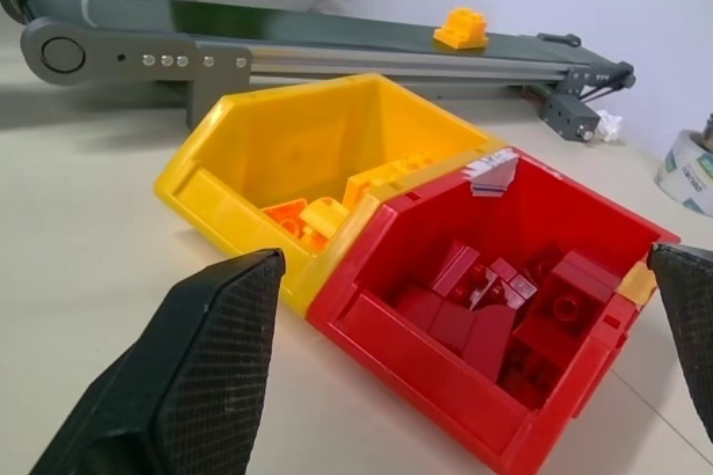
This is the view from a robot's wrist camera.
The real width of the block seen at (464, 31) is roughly two inches.
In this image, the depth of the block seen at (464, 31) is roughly twenty-two inches.
